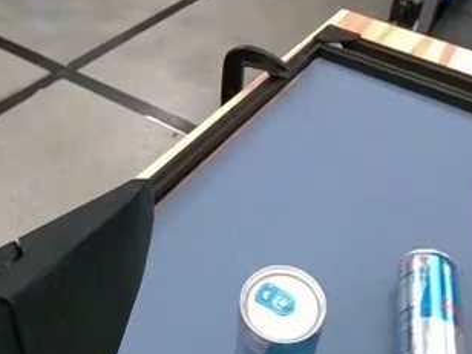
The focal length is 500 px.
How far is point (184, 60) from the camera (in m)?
2.229
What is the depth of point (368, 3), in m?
2.975
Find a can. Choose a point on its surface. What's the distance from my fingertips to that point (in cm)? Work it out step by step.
Where the fingertips would meet: at (315, 202), depth ≈ 11.0 cm
Can: at (284, 301), depth ≈ 29.6 cm
Ahead = object depth - fingertip depth = 29.6 - 11.0 = 18.6 cm
Right of the fingertips ≈ -0.1 cm
Down from the fingertips ≈ 9.2 cm
Straight-line distance = √(ahead² + right² + down²) = √(18.6² + (-0.1)² + 9.2²) = 20.8 cm
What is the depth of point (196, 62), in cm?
222.8
